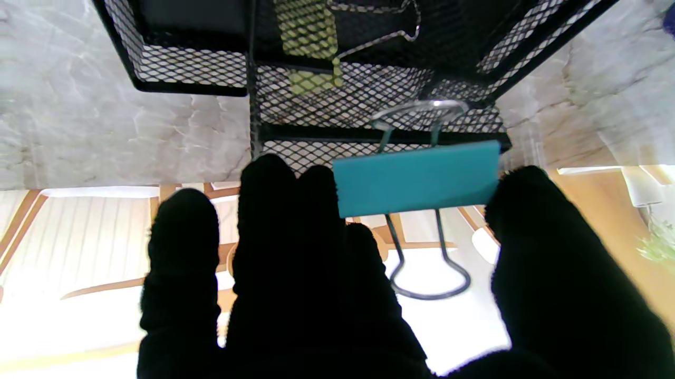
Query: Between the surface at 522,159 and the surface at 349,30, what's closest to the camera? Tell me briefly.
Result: the surface at 349,30
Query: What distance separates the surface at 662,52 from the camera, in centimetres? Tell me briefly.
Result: Close to 22.3 cm.
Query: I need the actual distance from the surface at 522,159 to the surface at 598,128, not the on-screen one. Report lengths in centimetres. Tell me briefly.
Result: It comes to 8.9 cm.
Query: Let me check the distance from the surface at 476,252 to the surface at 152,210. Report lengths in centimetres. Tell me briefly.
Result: Close to 39.3 cm.
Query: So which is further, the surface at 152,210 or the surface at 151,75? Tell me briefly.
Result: My answer is the surface at 152,210.
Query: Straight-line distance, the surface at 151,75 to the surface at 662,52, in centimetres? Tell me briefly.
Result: That's roughly 36.7 cm.
